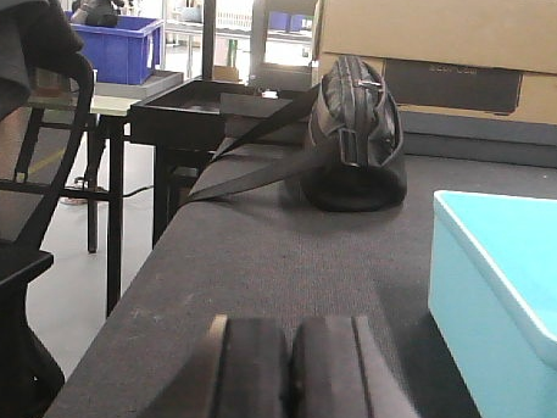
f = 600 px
From where the picture was taken, point (76,38) is about 98.0 centimetres away.
Of point (116,51) and point (228,396), the one with the larger depth is point (116,51).
Looking through the camera, point (321,213) is about 71.2 centimetres away.
In this image, the depth of point (505,76) is roughly 107.0 centimetres.
Seen from the camera, point (252,324) lies at a depth of 10.5 centimetres.
The range from the camera to point (78,272) is 214.3 centimetres.
Point (78,272) and point (116,51) are 86.5 centimetres apart.
